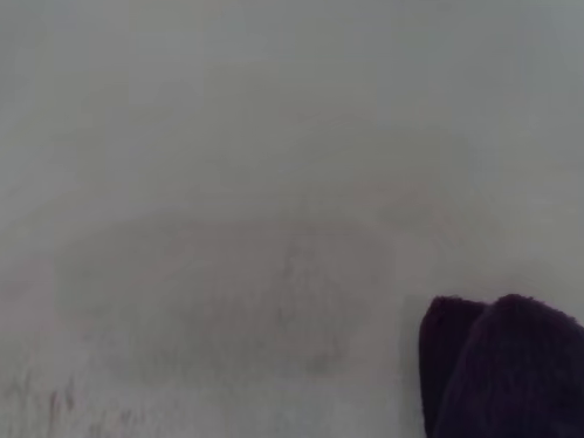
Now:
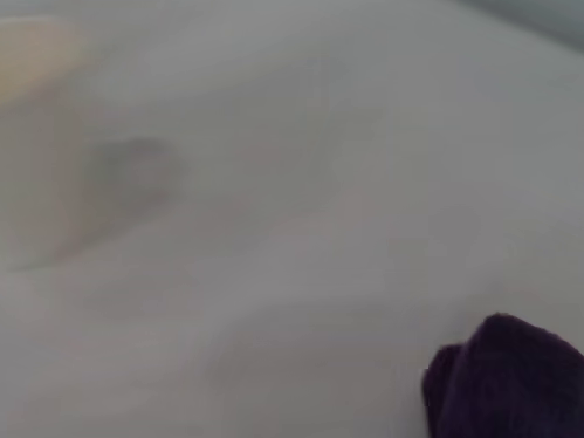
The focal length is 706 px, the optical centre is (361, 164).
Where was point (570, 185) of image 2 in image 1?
[227, 54]
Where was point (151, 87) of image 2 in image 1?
out of view
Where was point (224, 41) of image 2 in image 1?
out of view
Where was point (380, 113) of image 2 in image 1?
[19, 28]
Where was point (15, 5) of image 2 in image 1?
out of view
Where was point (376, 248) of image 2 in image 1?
[33, 174]
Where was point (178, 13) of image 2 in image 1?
out of view
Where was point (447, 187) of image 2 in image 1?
[102, 89]
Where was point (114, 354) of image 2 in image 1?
out of view
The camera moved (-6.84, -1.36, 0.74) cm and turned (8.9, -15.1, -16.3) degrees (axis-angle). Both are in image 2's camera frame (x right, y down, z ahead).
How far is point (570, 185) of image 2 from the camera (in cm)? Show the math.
Same point in image 1: (227, 54)
Lens distortion: small
Corrected for the turn = (227, 54) rotated by (-8.9, 15.1, 16.3) degrees = (433, 158)
Shift in x = 433 - 570 = -137 px
Pixels from centre = 433 - 361 = 72 px
Depth = (focal length * move right - pixels from centre * move ahead) / shift = (706 * (-6.84) - 72 * 0.74) / (-137) = (-4829.04 - 53.28) / (-137) = -4882.32 / (-137) = 35.6 cm
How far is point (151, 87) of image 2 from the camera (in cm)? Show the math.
Same point in image 1: out of view, so can't triangulate
Estimated depth: about 43.1 cm
